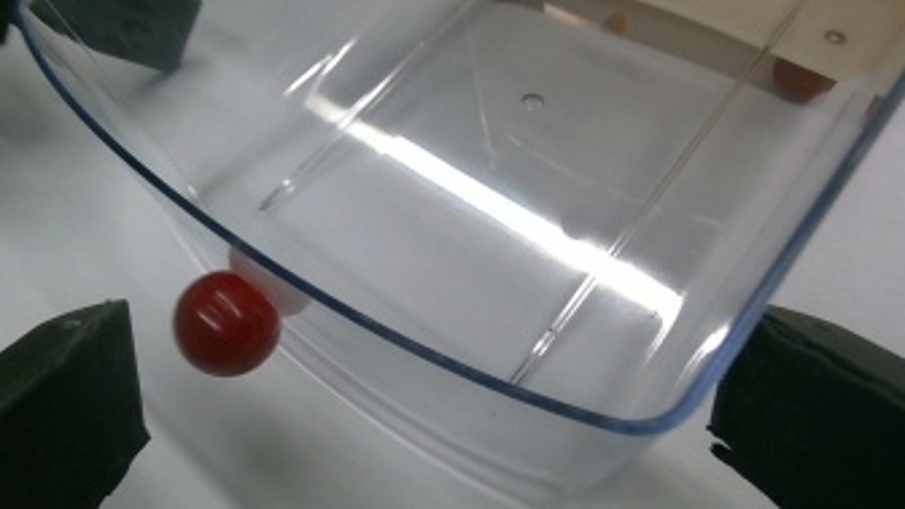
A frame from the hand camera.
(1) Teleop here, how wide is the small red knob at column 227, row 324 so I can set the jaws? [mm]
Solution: It measures about 18mm.
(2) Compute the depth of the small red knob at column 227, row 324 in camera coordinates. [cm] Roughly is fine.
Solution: It's roughly 10cm from the lens.
